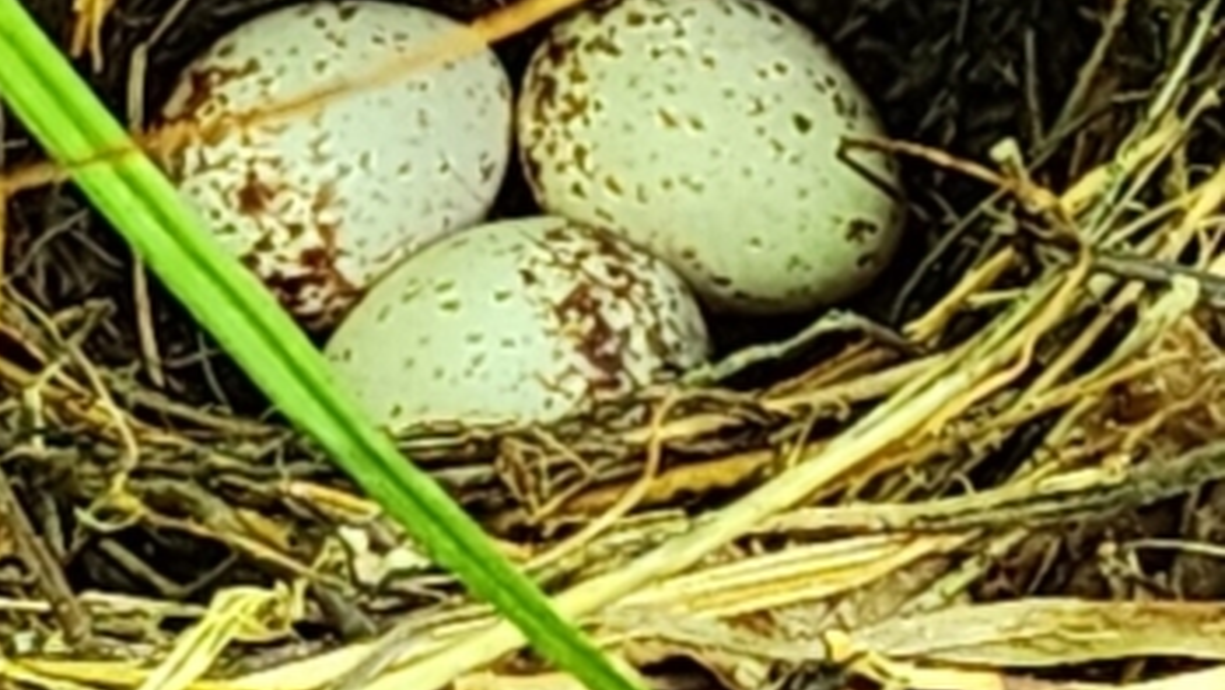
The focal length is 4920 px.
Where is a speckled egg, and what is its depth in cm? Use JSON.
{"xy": [712, 145], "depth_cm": 24.0}
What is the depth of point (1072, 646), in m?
0.20
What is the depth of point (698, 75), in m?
0.24
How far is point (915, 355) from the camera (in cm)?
22.7
